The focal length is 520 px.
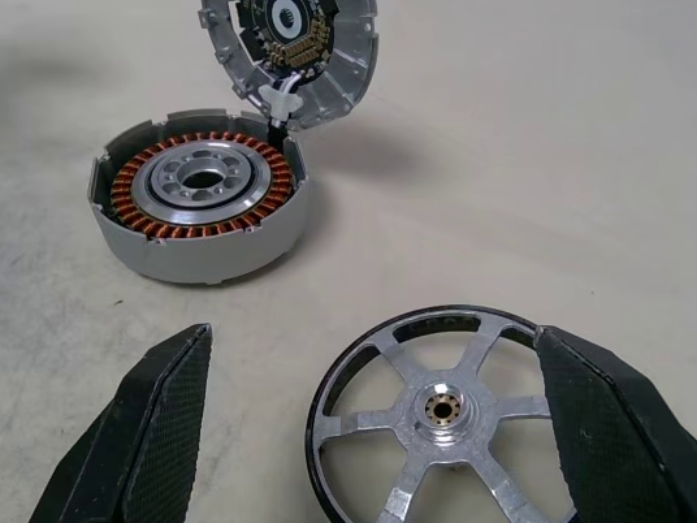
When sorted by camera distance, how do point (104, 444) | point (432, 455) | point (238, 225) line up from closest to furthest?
point (104, 444) → point (432, 455) → point (238, 225)

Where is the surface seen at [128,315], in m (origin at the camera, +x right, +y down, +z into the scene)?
(-0.087, 0.021, 0.196)

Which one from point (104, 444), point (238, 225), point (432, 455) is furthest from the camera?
point (238, 225)

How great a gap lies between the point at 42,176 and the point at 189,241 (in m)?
0.12

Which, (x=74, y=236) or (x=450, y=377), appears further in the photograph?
(x=74, y=236)

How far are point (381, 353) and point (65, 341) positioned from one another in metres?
0.12

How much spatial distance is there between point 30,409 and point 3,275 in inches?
2.71

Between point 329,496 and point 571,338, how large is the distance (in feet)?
0.25

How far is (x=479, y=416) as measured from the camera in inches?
5.67

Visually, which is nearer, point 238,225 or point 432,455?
point 432,455

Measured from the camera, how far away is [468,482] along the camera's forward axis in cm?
14.4

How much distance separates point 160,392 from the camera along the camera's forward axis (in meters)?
0.08

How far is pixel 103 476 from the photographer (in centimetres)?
6.3

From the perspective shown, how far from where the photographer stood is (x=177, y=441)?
80mm

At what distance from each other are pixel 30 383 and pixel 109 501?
14.2 cm

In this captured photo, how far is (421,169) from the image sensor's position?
0.837 feet

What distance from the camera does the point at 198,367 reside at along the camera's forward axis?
0.10 metres

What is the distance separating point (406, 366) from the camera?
0.16 meters

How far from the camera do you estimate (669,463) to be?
0.07 metres

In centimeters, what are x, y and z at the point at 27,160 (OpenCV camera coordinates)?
(-16.8, -5.3, 25.7)

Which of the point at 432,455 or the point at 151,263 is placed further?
the point at 151,263

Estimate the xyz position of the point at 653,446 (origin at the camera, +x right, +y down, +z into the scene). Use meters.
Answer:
(0.041, 0.025, 0.070)
